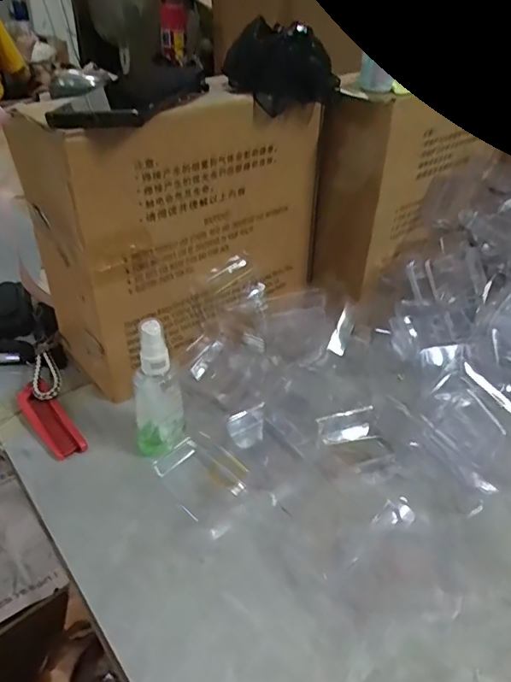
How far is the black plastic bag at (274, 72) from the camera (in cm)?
48.2
